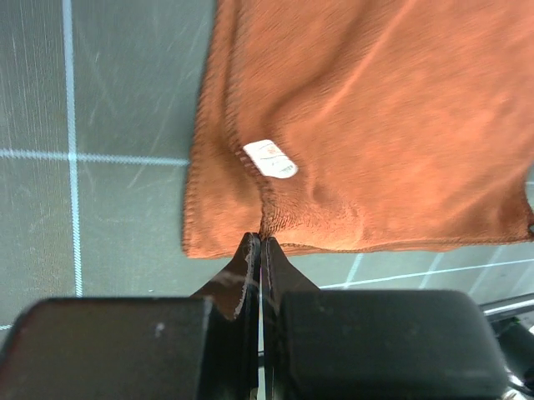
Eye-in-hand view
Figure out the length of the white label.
2.7 cm
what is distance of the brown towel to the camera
20.2 cm
